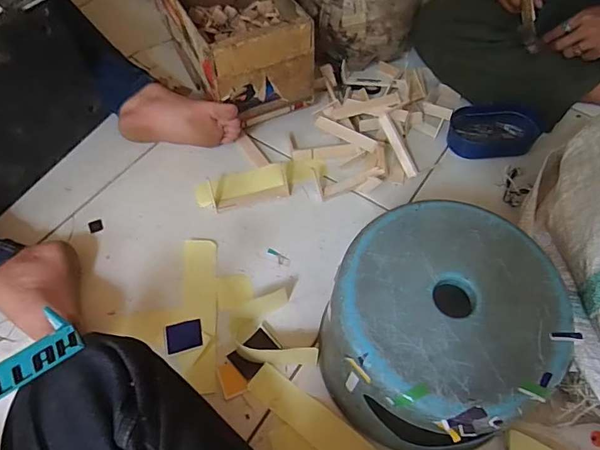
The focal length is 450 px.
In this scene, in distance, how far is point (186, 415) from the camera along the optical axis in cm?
40.4

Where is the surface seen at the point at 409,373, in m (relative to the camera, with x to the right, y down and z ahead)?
(0.095, 0.128, 0.378)

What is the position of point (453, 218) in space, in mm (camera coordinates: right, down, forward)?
(166, -7, 467)

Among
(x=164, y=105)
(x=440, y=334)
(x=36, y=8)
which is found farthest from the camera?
(x=164, y=105)

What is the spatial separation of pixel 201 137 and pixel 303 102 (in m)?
0.182

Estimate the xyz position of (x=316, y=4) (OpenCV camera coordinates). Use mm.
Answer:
(28, -363, 734)

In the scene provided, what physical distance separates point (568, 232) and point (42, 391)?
0.552 metres

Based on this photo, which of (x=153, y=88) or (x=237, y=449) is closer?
(x=237, y=449)

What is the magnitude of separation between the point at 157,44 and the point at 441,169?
603 mm

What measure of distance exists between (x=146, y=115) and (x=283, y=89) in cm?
21.5

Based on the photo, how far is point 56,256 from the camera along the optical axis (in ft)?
1.902

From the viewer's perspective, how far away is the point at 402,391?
0.372 metres

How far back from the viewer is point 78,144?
29.16 inches

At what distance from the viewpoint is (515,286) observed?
1.385 feet

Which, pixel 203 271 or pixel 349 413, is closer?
pixel 349 413

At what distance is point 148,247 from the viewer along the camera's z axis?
642 mm

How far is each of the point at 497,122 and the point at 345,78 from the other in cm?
28.2

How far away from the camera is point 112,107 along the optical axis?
2.477 feet

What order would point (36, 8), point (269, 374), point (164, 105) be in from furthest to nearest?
point (164, 105) > point (36, 8) > point (269, 374)

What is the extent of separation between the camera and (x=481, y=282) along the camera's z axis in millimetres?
430

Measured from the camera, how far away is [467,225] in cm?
46.4

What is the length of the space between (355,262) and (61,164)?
52.2 centimetres

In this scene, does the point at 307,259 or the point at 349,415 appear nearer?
the point at 349,415
